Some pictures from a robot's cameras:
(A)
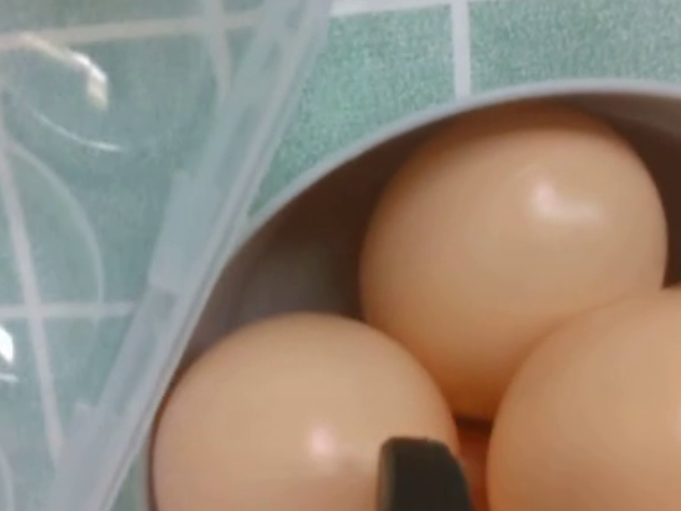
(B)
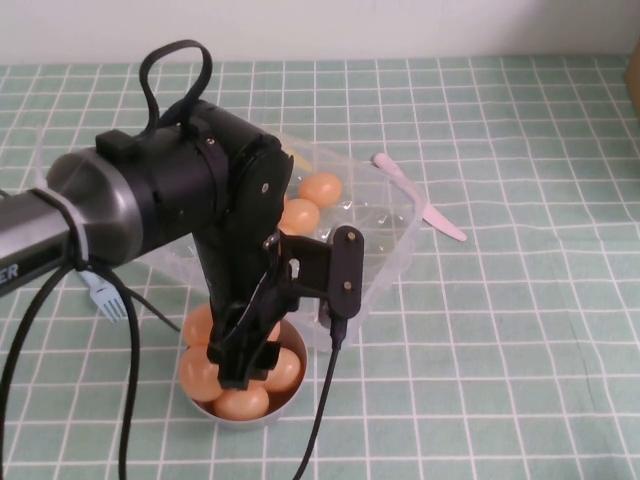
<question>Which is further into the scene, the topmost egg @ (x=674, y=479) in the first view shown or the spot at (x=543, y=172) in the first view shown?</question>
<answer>The spot at (x=543, y=172) in the first view shown.</answer>
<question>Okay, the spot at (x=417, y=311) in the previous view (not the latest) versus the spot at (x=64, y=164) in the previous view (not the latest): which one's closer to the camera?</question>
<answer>The spot at (x=417, y=311) in the previous view (not the latest).</answer>
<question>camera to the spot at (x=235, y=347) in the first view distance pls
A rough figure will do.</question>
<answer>15 cm.</answer>
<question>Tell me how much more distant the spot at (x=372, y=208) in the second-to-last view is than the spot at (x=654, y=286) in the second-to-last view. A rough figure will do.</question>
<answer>3 cm.</answer>
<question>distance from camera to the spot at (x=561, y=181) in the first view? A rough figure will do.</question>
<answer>15 cm.</answer>
